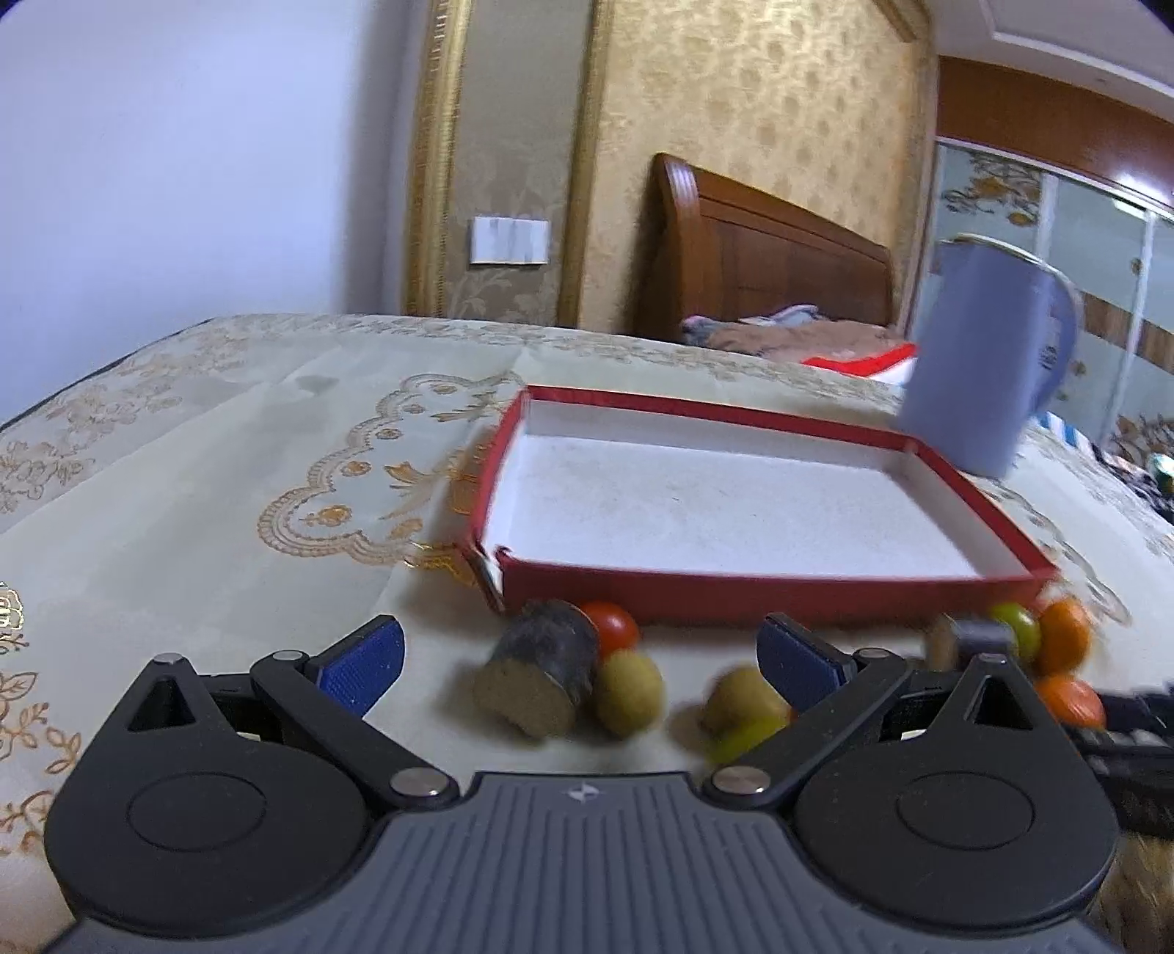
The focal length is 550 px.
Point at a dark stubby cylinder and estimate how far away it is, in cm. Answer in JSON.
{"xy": [536, 677], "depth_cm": 15.7}
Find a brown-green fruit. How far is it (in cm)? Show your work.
Pixel: (629, 687)
Opposite edges: (594, 693), (665, 693)
Apparent span = 665 - 594 = 71 px
Physical span ~ 2.3 cm
Distance from the camera = focal length * physical span / apparent span = 550 * 2.3 / 71 = 17.8 cm
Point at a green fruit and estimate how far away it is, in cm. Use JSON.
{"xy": [1012, 614], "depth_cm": 20.1}
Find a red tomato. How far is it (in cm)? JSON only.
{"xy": [617, 630], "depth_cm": 19.1}
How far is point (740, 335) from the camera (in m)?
1.202
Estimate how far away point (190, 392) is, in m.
0.387
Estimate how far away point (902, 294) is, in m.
2.681
